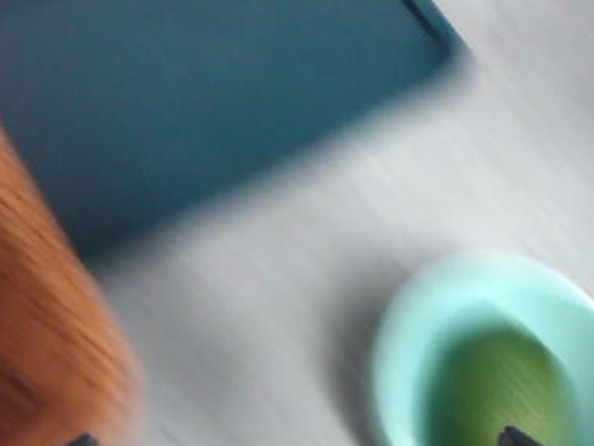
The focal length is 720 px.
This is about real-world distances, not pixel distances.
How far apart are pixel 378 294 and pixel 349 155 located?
7.8 cm

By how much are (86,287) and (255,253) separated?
4.16 inches

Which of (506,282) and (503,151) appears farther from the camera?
(503,151)

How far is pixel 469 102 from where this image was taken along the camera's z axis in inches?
16.58

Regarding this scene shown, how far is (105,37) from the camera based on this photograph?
0.373m

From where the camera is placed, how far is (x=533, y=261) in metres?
0.386

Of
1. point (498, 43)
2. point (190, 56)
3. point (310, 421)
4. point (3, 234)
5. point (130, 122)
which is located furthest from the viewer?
point (498, 43)

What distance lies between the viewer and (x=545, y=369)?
1.008ft

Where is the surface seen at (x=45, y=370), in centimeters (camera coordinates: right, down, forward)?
(-9.4, 5.5, 26.5)

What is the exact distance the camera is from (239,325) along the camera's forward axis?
0.328 m

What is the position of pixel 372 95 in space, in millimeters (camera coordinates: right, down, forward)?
(41, -70, 403)

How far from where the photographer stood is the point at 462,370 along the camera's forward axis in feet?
1.036

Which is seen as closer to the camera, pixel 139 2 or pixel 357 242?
pixel 357 242

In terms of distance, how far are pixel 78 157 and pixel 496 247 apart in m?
0.218

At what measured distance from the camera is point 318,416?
1.049ft

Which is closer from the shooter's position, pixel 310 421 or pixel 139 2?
pixel 310 421

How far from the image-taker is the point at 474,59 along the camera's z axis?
0.436 metres

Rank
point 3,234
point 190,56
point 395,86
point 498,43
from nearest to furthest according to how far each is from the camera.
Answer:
point 3,234 → point 190,56 → point 395,86 → point 498,43

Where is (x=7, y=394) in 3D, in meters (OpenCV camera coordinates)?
(-0.116, 0.069, 0.285)

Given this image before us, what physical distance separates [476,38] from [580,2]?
91 millimetres

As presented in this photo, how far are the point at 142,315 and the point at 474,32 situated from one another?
26.7 cm

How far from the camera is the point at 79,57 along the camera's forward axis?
0.365 metres

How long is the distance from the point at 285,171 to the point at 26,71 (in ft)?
0.436
